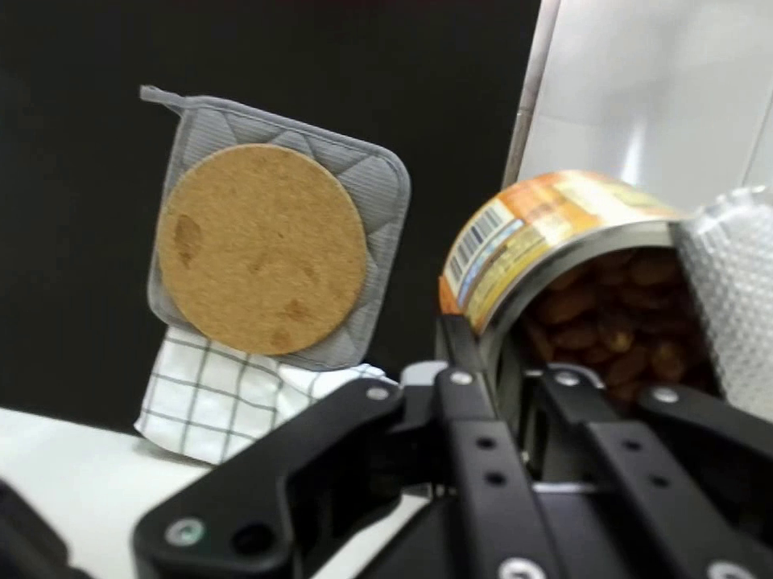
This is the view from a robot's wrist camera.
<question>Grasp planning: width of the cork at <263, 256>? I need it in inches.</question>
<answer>7.2 in</answer>
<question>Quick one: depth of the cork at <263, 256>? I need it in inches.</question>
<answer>20.1 in</answer>
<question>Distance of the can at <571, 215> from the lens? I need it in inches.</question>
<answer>6.2 in</answer>
